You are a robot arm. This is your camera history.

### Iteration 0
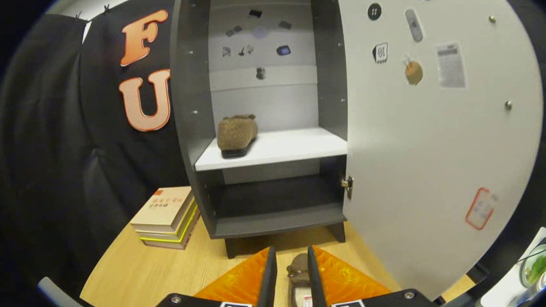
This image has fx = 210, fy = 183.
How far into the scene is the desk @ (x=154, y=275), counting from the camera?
Around 418 mm.
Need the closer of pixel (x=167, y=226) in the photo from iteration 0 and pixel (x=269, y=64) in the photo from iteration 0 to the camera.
Pixel (x=167, y=226) in the photo from iteration 0.
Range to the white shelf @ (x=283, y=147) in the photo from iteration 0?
Around 485 mm.

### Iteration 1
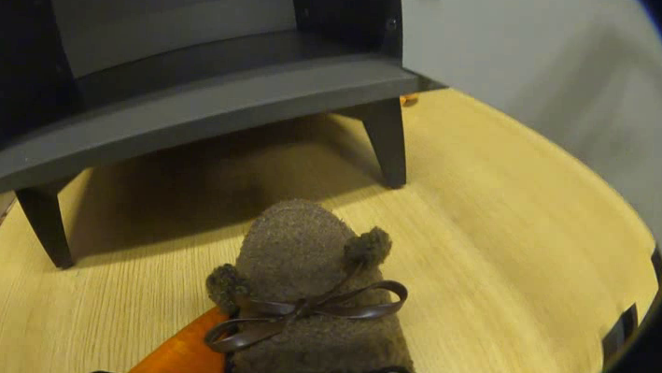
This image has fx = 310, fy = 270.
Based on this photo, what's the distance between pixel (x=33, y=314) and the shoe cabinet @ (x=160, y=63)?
Around 326 mm.
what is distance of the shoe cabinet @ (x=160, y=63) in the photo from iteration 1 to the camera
Around 273 mm.
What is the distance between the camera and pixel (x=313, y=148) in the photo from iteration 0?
Around 464 mm.
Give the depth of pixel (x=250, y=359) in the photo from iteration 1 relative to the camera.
Around 87 mm.
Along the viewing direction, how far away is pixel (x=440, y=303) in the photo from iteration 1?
Around 194 mm.
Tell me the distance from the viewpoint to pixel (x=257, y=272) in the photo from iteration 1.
Around 137 mm.
